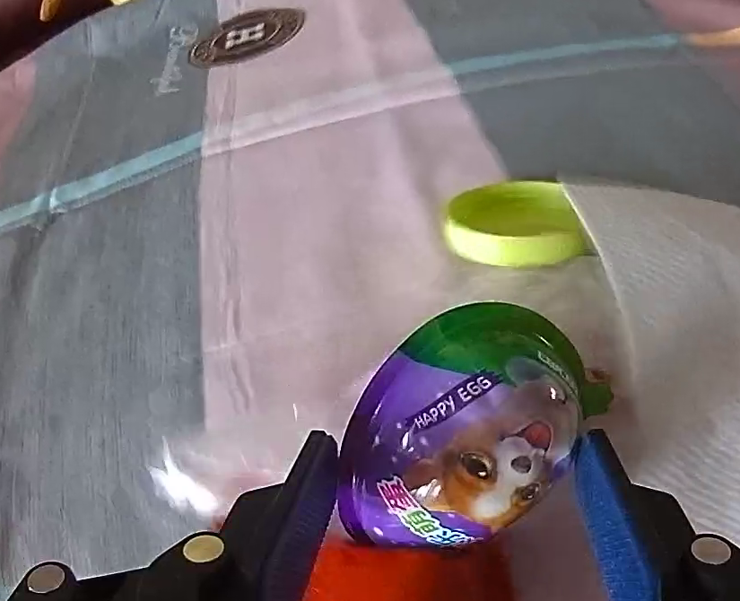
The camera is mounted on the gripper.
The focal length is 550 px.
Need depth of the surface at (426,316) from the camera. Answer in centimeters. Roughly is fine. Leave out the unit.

19

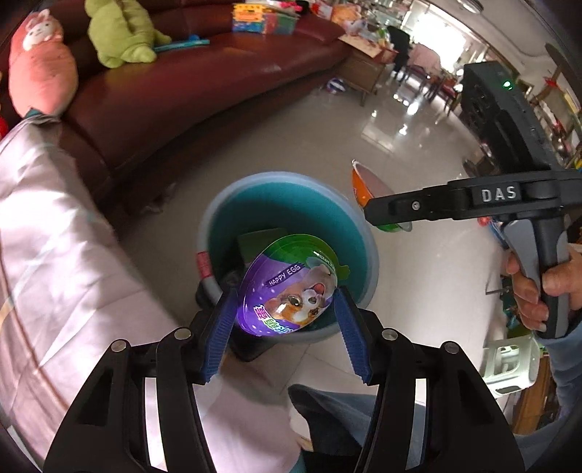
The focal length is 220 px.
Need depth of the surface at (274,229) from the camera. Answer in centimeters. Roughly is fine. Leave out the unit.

41

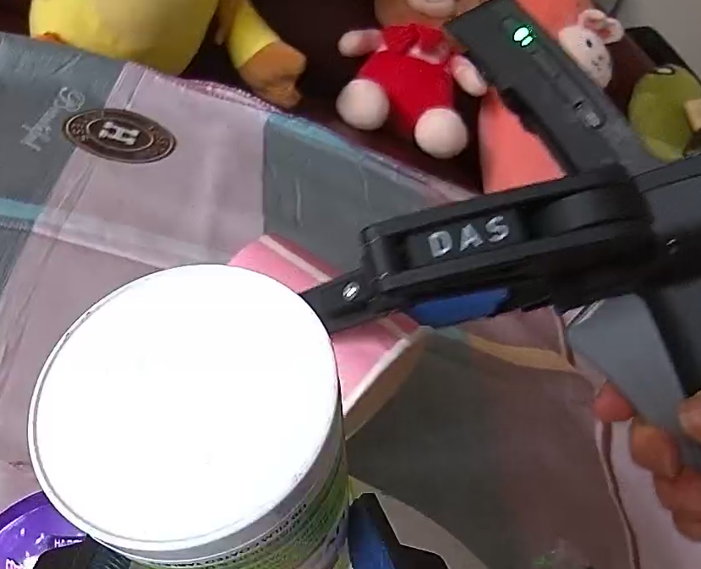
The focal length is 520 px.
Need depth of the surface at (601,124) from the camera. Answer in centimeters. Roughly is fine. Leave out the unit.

14

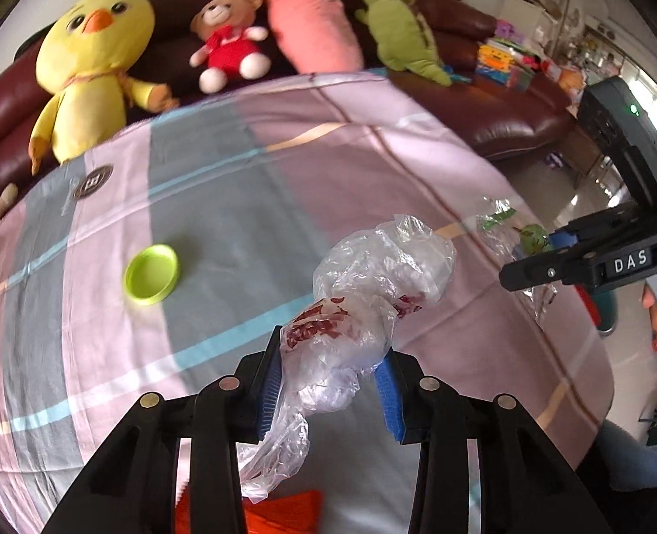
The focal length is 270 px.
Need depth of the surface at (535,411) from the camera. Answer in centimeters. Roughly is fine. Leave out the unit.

16

